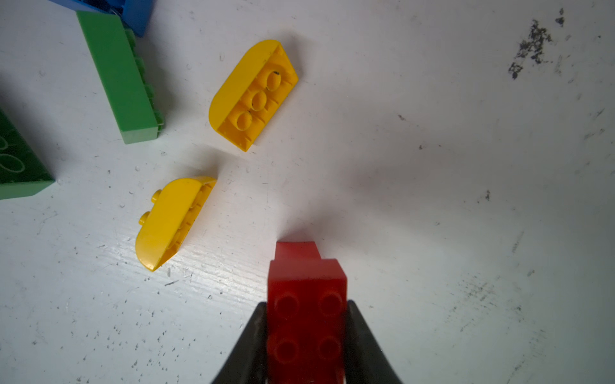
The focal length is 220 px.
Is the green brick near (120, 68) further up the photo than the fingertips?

yes

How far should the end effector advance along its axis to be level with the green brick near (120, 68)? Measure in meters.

0.080 meters

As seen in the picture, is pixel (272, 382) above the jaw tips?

no

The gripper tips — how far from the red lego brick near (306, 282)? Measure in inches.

0.8 inches

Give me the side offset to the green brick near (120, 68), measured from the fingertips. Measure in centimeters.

11.1 centimeters to the left

